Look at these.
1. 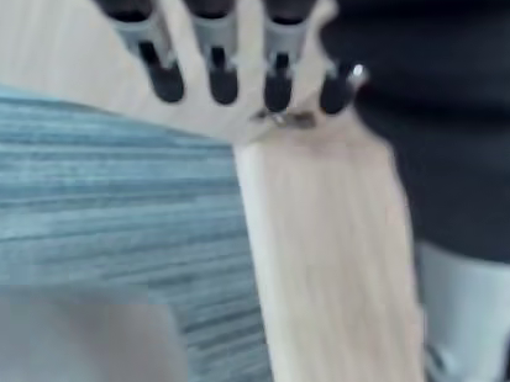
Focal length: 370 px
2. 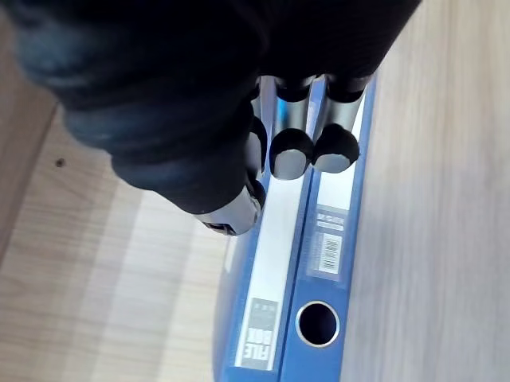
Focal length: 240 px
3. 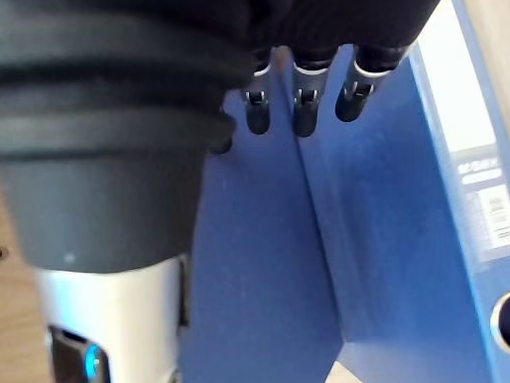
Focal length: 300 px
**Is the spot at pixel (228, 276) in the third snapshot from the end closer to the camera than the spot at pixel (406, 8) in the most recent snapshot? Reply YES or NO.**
NO

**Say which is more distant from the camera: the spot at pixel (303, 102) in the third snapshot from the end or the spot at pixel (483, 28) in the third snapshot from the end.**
the spot at pixel (303, 102) in the third snapshot from the end

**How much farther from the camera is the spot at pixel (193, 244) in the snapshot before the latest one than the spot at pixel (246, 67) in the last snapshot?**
10.6 inches

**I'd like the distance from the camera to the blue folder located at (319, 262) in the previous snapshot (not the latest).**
6.4 inches

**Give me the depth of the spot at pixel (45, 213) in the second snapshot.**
12.3 inches

